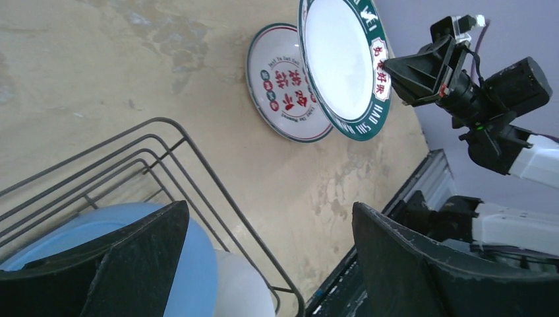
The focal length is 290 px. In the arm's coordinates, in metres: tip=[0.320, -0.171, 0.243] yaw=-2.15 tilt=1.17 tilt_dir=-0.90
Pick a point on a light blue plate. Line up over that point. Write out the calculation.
Light blue plate: pixel (192, 295)
Going straight down, the gripper lands at: (156, 215)
Offset right in the image ≈ -0.013 m (as if seen from straight overhead; perspective puts the point's pixel right of the landing spot)
Offset up in the image ≈ -0.053 m
Image right, in the arm's axes = (cos(yaw), sin(yaw)) = (cos(-2.15), sin(-2.15)) = (-0.547, -0.837)
Image up, in the arm's axes = (-sin(yaw), cos(yaw)) = (0.837, -0.547)
Move = offset right · image right + offset up · image up = -0.013 · (-0.547, -0.837) + (-0.053) · (0.837, -0.547) = (-0.037, 0.040) m
Target = tip + move = (0.320, -0.171) + (-0.037, 0.040) = (0.283, -0.131) m
Length of the move = √((-0.037)² + 0.040²) = 0.054 m
Already lined up (within 0.02 m)? 0.054 ≥ 0.02, so no
